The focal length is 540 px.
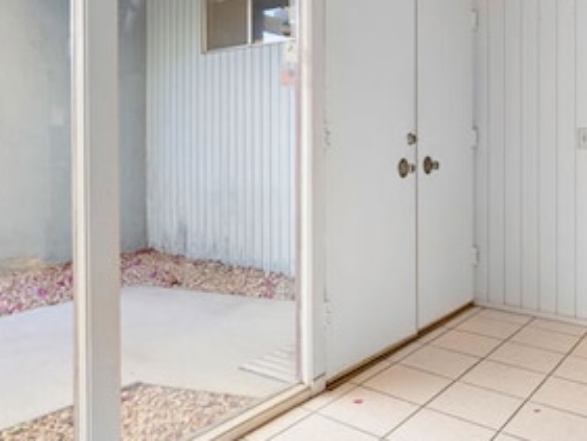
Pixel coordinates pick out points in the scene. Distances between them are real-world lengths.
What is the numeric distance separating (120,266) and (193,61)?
2.39m

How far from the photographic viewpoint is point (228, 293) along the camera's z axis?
3752 millimetres

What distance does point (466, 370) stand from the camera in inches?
112

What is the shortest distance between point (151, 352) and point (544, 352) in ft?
6.91

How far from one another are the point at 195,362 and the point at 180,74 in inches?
73.0

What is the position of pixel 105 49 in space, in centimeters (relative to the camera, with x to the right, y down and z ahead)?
(-58, -54, 166)

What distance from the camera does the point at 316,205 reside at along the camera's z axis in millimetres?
2510

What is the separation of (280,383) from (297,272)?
1.70ft

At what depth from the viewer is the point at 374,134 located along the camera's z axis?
110 inches

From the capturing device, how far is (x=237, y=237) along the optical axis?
3970 mm

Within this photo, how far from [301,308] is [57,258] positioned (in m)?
1.09

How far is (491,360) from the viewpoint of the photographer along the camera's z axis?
2970mm

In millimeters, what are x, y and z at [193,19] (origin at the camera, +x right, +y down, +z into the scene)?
(-693, -1413, 3664)

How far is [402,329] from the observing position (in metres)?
3.16

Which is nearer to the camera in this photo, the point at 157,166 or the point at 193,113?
the point at 157,166

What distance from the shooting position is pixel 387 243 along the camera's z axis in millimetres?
2972

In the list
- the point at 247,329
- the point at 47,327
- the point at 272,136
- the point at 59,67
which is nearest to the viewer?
the point at 59,67

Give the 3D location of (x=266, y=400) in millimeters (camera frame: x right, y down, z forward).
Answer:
(-109, 767, 2513)

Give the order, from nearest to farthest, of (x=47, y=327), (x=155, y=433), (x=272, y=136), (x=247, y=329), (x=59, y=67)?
(x=59, y=67), (x=155, y=433), (x=47, y=327), (x=247, y=329), (x=272, y=136)

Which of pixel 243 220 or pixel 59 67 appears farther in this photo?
pixel 243 220

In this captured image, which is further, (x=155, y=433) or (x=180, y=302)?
(x=180, y=302)

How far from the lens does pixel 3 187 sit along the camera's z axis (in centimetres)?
284

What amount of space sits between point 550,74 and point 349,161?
5.67ft
